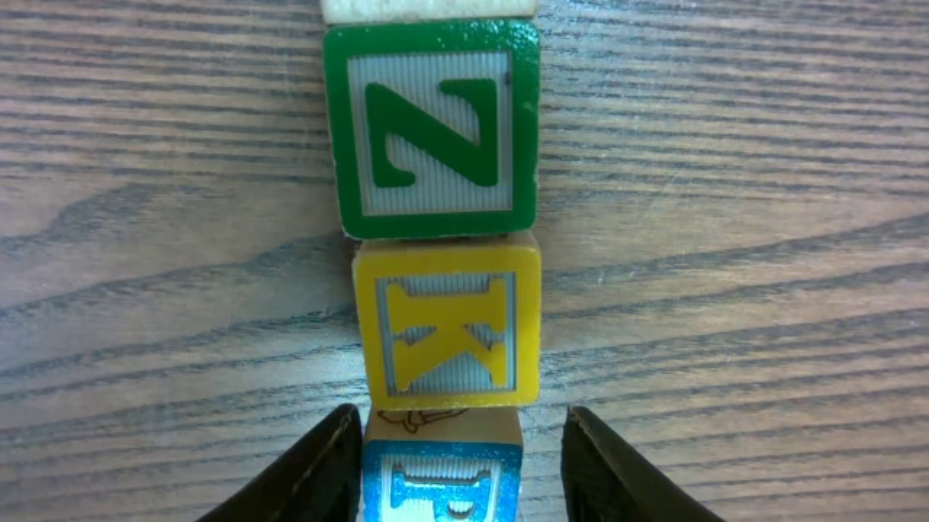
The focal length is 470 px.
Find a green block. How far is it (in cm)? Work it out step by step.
Location: (430, 81)
Opposite edges: (331, 134), (538, 124)
Span in the image = √((538 - 331)² + (134 - 124)²) = 207 px
Physical span ≈ 3.0 cm
Distance = focal length × physical span / span in the image = 470 × 3.0 / 207 = 6.8 cm
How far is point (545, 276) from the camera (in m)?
0.108
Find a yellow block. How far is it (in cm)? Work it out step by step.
Location: (446, 292)
Opposite edges: (361, 328), (539, 317)
Span in the image = √((539 - 361)² + (328 - 317)²) = 178 px
Physical span ≈ 3.0 cm
Distance = focal length × physical span / span in the image = 470 × 3.0 / 178 = 7.9 cm
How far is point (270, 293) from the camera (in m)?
0.108
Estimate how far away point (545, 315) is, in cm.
11.1
